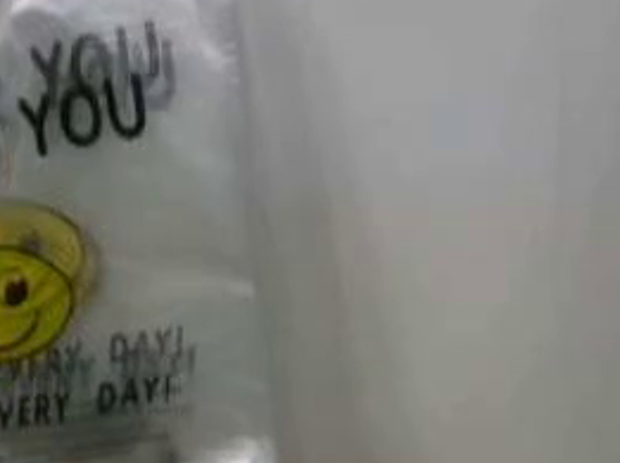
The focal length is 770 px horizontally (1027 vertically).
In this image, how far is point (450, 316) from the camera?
0.570 metres

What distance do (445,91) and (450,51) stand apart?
21 mm

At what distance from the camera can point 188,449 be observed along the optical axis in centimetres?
50.3

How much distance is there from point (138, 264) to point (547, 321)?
0.295m

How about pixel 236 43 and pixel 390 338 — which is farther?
pixel 390 338

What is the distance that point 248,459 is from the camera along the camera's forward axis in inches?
19.42

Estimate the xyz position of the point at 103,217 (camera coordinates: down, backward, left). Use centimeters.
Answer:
(-0.7, -47.6, 13.1)

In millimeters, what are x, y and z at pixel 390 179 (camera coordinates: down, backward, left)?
(-28, -540, -54)

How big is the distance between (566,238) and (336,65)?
19.0 cm

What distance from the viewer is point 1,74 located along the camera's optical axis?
45.6cm

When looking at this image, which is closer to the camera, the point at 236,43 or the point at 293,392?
the point at 236,43

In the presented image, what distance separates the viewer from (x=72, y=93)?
459 millimetres

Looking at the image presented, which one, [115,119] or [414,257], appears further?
[414,257]

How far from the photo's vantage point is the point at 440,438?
59.4 centimetres

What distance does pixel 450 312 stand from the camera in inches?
22.41

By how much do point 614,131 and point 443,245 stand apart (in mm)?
130

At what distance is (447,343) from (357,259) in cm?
8.2

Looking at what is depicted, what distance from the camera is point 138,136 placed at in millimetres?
464

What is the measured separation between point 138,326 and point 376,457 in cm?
20.3

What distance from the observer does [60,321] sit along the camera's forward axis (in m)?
0.490

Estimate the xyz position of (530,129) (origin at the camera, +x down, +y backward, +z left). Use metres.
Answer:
(-0.054, -0.542, -0.150)
